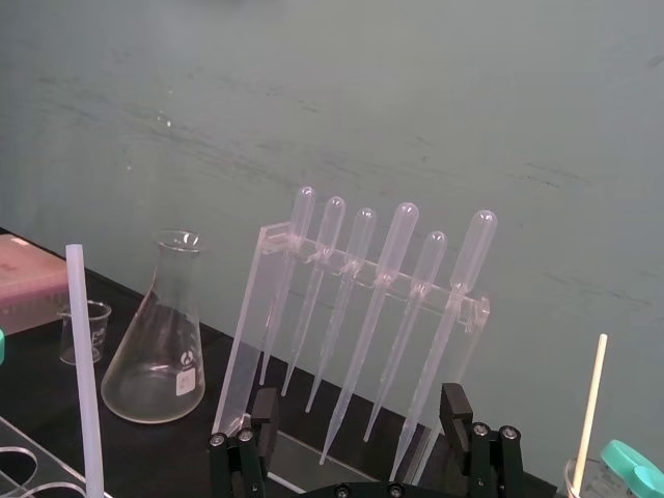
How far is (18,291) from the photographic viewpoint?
1.248ft

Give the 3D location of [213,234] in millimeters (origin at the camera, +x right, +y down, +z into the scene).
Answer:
(-241, -41, 802)

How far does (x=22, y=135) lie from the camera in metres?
0.95

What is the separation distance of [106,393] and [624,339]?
65.1 cm

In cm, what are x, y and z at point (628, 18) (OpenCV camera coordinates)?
(37.4, -30.5, 52.0)

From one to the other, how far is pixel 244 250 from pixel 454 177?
1.331 feet

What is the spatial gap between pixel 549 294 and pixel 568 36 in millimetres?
358

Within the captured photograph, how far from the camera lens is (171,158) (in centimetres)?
80.8

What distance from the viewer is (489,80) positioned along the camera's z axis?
588 millimetres

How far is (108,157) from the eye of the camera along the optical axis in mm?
865

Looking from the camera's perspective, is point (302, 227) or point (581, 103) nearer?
point (302, 227)

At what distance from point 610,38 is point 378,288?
521 millimetres

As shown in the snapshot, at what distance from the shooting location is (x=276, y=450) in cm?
34.3

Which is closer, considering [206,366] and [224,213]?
[206,366]

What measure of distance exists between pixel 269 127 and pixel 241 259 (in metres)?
0.25

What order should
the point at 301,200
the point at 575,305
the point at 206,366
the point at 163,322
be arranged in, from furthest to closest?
the point at 575,305 > the point at 206,366 > the point at 163,322 > the point at 301,200

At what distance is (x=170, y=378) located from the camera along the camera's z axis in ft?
1.09

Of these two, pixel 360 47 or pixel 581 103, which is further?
pixel 360 47

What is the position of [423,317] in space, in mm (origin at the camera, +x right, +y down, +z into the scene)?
(145, 103, 674)

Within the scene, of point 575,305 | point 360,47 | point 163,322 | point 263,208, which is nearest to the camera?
point 163,322

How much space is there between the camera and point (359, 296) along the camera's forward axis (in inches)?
27.20

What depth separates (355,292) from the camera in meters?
0.69

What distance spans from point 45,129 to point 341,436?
3.180 feet
